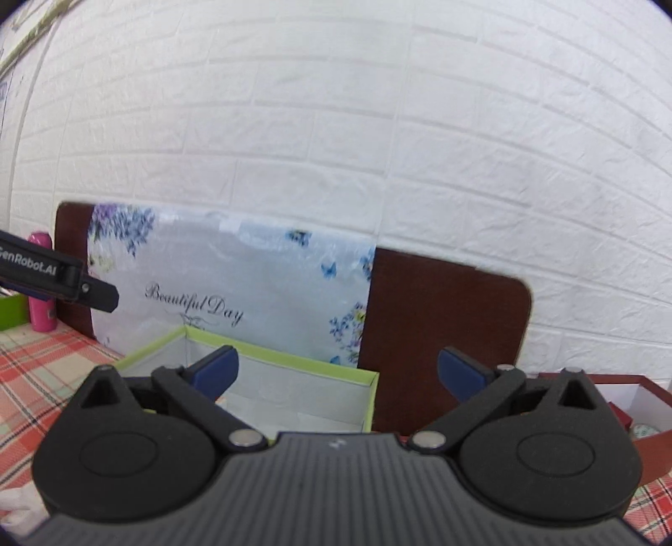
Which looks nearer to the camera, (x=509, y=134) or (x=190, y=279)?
(x=509, y=134)

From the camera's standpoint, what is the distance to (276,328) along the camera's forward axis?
1.270ft

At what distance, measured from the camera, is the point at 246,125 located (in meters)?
0.381

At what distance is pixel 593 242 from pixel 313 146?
0.416m

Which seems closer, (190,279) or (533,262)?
(533,262)

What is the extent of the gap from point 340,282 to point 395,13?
1.290 ft

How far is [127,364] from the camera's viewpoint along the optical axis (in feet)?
0.944

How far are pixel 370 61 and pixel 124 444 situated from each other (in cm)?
44.4

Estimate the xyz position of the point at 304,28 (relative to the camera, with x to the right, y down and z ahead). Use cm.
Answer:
(-4.8, -35.4, 34.6)

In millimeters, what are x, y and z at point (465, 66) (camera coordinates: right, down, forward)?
(173, -279, 327)

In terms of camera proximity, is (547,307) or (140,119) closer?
(547,307)

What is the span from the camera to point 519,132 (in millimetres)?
331

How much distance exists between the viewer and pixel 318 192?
0.382m

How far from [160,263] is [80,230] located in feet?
0.761

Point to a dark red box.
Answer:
(630, 399)

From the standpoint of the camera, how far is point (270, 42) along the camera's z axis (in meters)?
0.356

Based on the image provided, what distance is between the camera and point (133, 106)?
1.316 ft

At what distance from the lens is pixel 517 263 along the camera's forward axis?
0.357 meters
